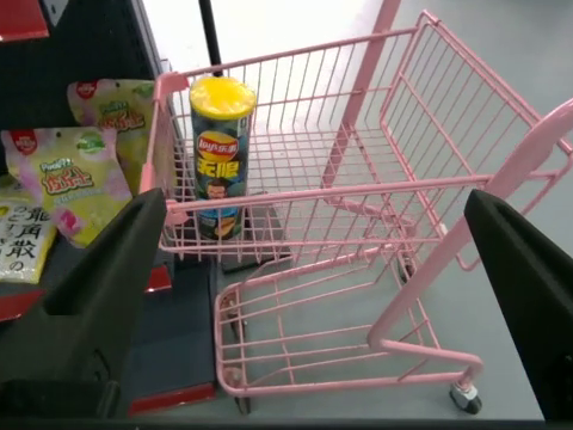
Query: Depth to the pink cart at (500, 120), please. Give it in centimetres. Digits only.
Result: 177.0
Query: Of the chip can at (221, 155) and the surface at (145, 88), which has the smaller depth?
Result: chip can at (221, 155)
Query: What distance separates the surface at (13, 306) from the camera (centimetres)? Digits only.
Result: 60.8
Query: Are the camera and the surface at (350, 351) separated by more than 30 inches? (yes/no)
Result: yes
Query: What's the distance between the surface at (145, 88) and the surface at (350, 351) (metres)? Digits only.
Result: 0.837
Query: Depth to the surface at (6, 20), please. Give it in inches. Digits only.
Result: 12.9
